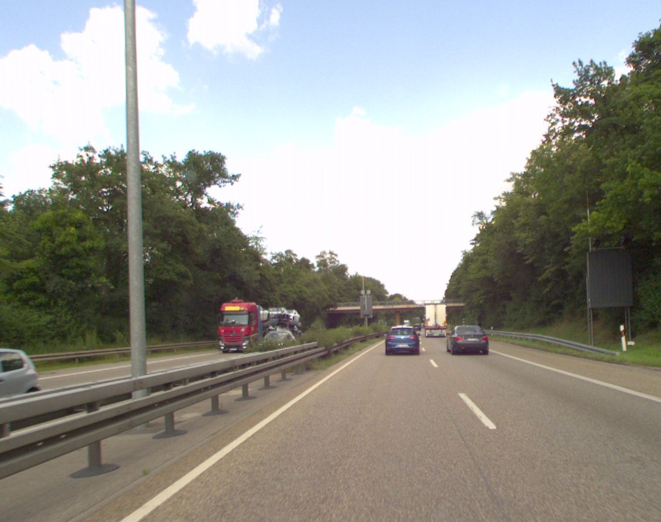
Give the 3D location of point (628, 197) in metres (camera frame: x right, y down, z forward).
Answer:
(12.34, -2.56, 21.56)

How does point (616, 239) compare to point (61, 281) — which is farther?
point (61, 281)

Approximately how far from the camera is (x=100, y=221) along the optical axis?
40.1m

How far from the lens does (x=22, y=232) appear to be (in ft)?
114

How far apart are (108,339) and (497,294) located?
43.8m

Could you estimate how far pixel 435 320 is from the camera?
61.1 metres

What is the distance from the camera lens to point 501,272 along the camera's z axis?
179ft

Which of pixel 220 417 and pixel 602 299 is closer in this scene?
pixel 220 417

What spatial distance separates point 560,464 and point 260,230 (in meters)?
73.7

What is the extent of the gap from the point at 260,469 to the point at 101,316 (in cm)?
3955

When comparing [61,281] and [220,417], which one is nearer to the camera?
[220,417]

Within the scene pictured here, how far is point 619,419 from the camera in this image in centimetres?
792

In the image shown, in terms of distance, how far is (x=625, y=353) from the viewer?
20.4 metres

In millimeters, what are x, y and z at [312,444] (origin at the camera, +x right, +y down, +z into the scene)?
(-221, 2414, 7042)

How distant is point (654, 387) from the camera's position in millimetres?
11855

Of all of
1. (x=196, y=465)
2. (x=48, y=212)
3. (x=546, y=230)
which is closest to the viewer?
(x=196, y=465)

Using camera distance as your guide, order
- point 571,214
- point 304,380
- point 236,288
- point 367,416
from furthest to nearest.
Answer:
1. point 236,288
2. point 571,214
3. point 304,380
4. point 367,416

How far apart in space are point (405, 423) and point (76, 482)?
456 centimetres

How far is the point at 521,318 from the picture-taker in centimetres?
5406

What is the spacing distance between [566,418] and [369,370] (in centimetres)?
1102

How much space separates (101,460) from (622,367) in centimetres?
1778

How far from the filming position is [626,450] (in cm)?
595

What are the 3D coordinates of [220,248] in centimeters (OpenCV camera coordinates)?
(-987, -92, 5138)
